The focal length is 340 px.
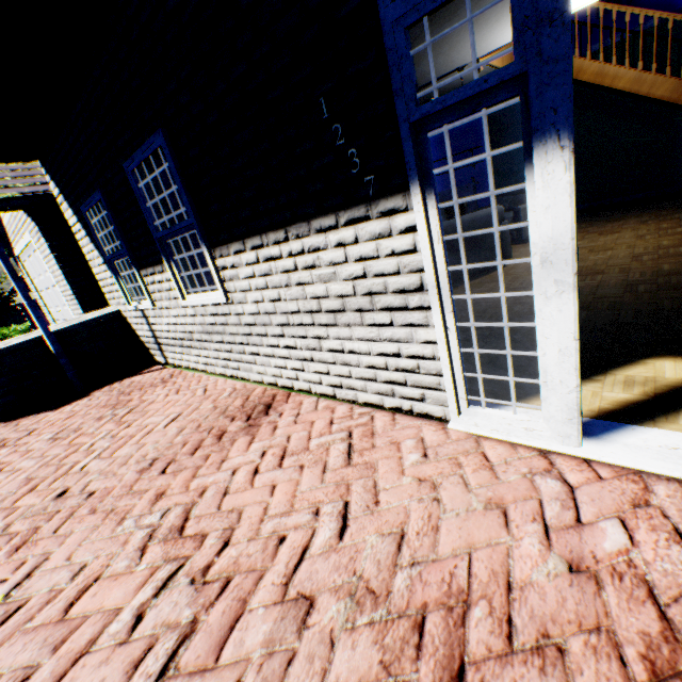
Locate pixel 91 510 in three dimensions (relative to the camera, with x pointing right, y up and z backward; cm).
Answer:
(-182, -124, -249)

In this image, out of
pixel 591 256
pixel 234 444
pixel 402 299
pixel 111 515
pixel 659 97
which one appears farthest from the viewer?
pixel 659 97

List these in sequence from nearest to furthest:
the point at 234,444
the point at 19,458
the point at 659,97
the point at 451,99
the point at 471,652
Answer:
the point at 471,652 < the point at 451,99 < the point at 234,444 < the point at 19,458 < the point at 659,97

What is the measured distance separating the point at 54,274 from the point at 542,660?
10429mm

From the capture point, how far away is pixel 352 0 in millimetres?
1639

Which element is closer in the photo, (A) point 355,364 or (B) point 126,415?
(A) point 355,364

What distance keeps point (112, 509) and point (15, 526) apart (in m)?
0.79

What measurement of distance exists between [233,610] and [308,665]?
1.49 ft

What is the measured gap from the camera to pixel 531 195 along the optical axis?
1.54m

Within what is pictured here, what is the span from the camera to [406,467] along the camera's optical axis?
2166 millimetres

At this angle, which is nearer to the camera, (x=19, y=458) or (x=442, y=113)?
(x=442, y=113)

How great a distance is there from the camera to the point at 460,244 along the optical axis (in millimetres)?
5172

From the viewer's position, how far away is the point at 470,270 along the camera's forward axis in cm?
536

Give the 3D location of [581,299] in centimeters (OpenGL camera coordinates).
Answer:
(258, 44, -366)

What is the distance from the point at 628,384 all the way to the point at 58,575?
369 centimetres

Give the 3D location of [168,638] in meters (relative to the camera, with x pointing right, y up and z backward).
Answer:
(-0.76, -1.32, -1.51)

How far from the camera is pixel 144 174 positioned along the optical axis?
3.78 meters

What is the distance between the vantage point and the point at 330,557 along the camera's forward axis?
1.70 metres

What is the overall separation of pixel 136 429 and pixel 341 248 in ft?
9.68

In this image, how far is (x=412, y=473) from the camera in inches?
82.7

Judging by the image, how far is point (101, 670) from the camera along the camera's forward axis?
1452 millimetres

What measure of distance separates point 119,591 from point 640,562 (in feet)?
8.01

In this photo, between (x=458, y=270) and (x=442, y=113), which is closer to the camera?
(x=442, y=113)
